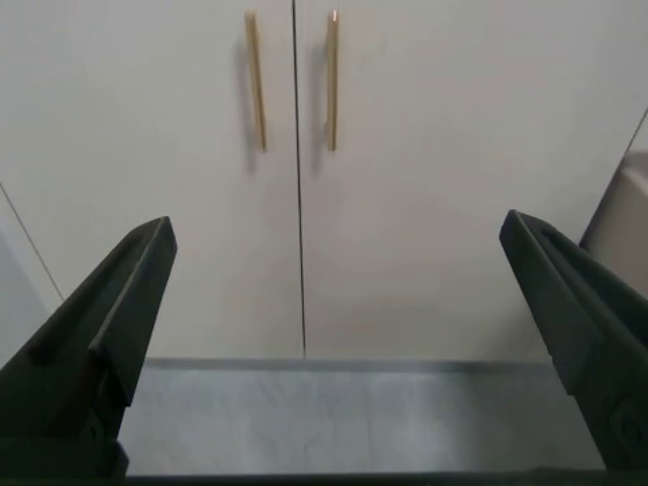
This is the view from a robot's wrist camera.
What's the depth of the cabinet doors @ 297,161 in this frame?
Options: 0.502 m | 0.316 m
0.502 m
how far between the cabinet doors @ 297,161 and the spot at 68,193
Options: 0.502 m | 0.164 m | 0.287 m
0.287 m
What's the camera depth reading for the spot at 407,292?
Options: 2.709 m | 1.321 m | 0.644 m | 5.556 m
0.644 m
For this image, is the camera closer to the spot at 220,456 or not, when compared with the spot at 609,222?
Options: No | Yes
No
